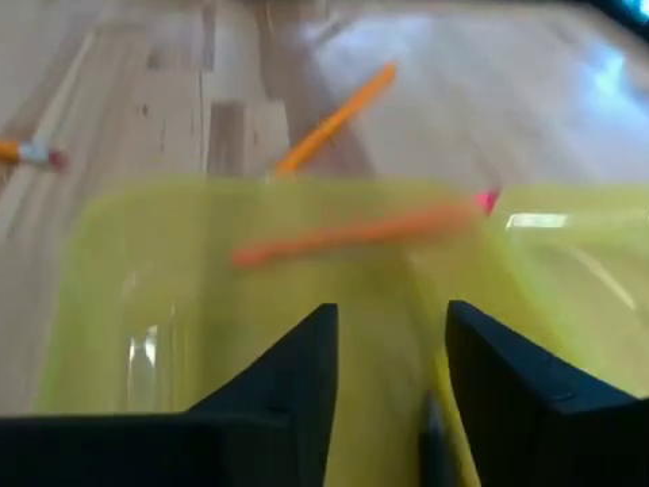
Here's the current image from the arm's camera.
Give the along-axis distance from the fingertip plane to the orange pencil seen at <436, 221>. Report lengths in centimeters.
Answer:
10.8 centimeters.
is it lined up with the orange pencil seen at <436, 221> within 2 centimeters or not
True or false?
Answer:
false
